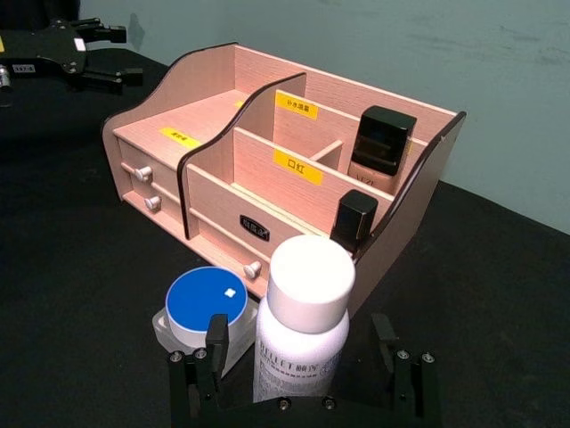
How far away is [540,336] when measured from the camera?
0.290 m

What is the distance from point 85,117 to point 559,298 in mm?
641

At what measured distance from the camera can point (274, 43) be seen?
0.558m

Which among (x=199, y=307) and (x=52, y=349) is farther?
(x=52, y=349)

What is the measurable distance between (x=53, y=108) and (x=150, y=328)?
0.459 metres

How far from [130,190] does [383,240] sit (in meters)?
0.283

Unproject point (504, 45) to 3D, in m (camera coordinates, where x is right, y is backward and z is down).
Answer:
(0.239, -0.374, -0.182)

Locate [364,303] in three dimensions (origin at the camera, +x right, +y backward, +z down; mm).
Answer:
(71, -305, 78)

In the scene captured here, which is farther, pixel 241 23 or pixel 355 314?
pixel 241 23

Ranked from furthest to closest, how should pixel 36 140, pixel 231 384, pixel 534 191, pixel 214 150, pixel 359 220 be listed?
pixel 36 140 > pixel 534 191 > pixel 214 150 > pixel 231 384 > pixel 359 220

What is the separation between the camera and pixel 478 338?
28.5 cm

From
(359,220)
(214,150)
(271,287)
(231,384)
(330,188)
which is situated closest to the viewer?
(271,287)

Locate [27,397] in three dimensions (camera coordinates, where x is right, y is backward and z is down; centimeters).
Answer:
(-16.7, -22.8, 12.0)

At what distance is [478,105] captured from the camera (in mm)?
416

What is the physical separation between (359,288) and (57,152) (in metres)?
0.422

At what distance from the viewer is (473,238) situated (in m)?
0.380

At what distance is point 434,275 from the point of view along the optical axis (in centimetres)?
33.4

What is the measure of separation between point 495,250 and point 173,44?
68.9 centimetres

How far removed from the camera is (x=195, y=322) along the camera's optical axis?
219mm

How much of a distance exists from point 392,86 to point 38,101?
55.2cm

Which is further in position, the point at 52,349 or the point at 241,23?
the point at 241,23

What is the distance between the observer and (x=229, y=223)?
0.952 feet

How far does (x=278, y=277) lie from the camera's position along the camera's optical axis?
13.6cm
